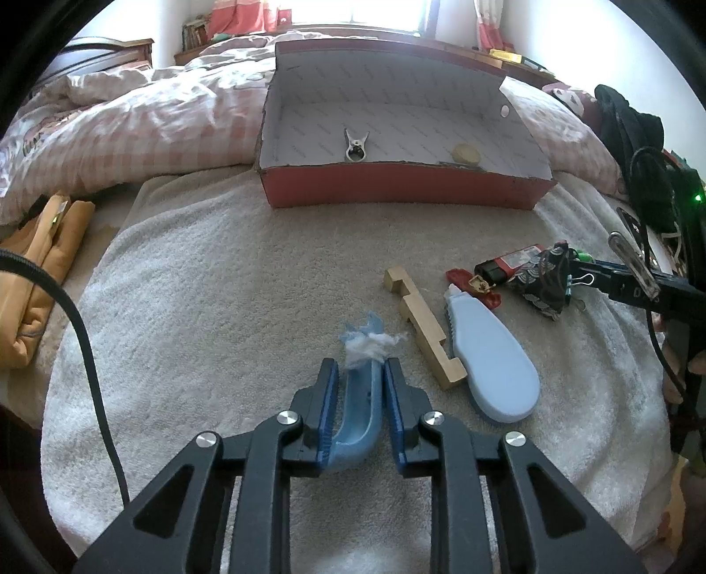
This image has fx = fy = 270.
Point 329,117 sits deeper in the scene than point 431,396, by 131 millimetres.
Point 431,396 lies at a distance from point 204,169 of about 311 millimetres.
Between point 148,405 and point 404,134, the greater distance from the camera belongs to point 404,134.
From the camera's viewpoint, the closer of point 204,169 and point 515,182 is point 515,182.
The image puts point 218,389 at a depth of 117 millimetres.
